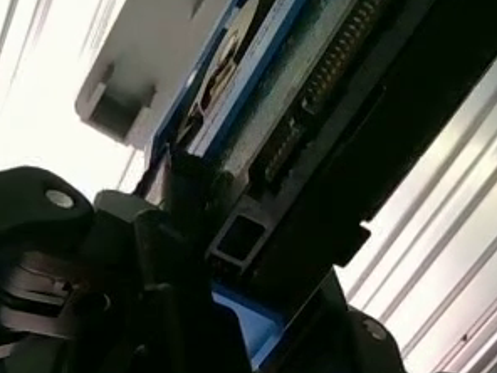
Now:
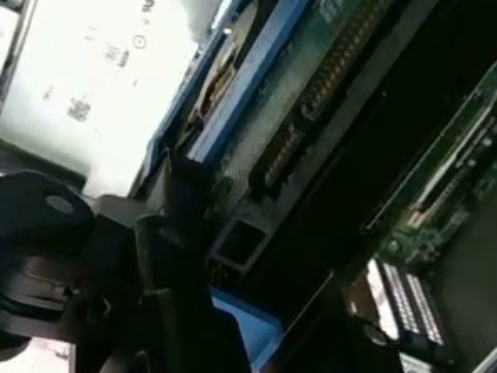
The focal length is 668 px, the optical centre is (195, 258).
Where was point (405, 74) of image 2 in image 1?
moved
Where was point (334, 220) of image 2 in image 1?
moved
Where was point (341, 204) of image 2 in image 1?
moved
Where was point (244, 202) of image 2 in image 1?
moved
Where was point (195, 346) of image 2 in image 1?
on the gripper
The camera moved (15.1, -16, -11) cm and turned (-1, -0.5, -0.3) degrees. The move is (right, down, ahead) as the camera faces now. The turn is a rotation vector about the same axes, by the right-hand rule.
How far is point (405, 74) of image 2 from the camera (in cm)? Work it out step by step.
In image 1: it moved, so can't triangulate
Depth by eye ≈ 10.9 cm
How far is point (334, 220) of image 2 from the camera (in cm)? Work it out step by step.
In image 1: it moved, so can't triangulate
Depth by eye ≈ 12.3 cm
